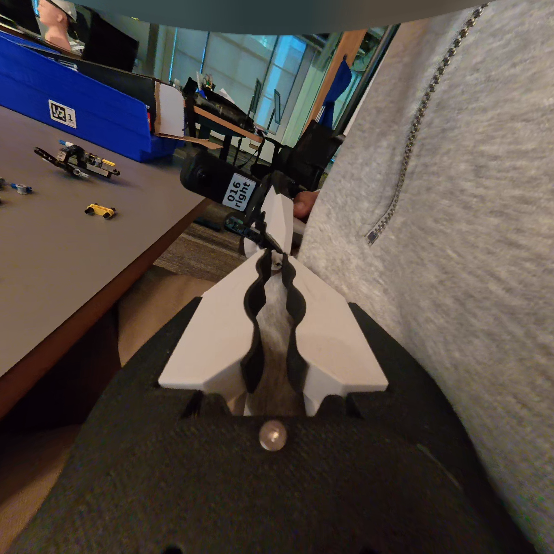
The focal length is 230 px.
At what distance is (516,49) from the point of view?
6.3cm

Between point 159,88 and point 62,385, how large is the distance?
50.4cm

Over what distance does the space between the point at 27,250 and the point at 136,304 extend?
0.300 feet

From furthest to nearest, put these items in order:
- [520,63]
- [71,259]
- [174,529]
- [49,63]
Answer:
[49,63]
[71,259]
[520,63]
[174,529]

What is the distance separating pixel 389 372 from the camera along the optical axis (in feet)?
0.22

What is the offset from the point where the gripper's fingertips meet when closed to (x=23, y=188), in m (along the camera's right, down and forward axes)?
(-0.258, -0.076, 0.084)

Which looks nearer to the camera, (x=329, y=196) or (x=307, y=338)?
(x=307, y=338)

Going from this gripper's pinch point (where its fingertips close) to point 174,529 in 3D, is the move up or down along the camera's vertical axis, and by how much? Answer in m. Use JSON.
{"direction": "down", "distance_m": 0.056}

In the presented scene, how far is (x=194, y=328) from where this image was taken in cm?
8.1

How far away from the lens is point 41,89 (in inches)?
15.35

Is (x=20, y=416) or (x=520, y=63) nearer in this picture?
(x=520, y=63)

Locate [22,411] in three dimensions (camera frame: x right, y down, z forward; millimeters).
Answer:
(-167, 88, 153)

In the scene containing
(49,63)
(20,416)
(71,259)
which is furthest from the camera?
(49,63)

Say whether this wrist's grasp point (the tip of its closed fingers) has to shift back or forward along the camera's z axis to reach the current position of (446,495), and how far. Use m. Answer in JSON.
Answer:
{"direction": "back", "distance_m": 0.110}

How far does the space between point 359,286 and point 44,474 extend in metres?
0.21

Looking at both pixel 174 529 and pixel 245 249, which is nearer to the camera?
pixel 174 529

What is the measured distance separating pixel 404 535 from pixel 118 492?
5.0 cm

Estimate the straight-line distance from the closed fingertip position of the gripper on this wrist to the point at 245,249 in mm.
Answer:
72

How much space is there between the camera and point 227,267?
5.275 feet

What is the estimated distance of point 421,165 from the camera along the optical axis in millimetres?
101

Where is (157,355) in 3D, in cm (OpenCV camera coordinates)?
(-3.7, 2.4, 7.2)

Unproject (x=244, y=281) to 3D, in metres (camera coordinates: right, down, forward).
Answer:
(-0.015, 0.002, 0.105)

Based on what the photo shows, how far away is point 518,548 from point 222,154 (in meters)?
2.80

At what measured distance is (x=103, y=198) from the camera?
297 millimetres

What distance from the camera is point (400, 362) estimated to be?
0.07 m

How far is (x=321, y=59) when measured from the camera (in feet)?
16.07

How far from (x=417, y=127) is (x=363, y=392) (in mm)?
117
